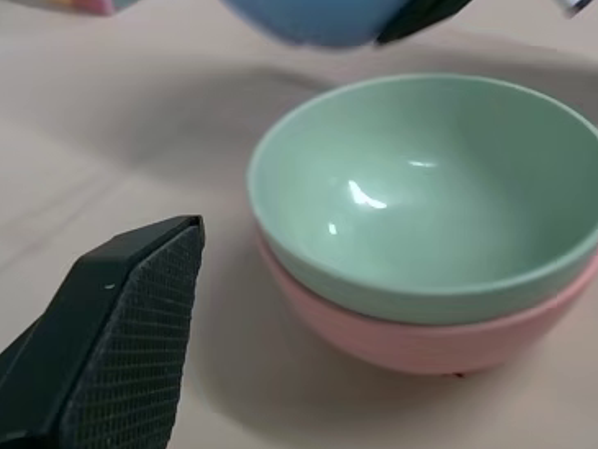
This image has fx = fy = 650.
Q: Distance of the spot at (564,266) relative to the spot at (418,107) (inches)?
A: around 5 in
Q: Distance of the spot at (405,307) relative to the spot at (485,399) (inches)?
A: around 3 in
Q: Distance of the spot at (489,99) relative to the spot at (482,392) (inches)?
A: around 5 in
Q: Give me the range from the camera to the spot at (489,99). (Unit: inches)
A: around 11 in
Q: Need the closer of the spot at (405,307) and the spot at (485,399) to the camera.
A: the spot at (405,307)
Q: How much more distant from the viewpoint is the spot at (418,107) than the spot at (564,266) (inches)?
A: around 4 in
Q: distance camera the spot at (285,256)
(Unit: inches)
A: around 9 in
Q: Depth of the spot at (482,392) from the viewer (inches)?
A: around 10 in
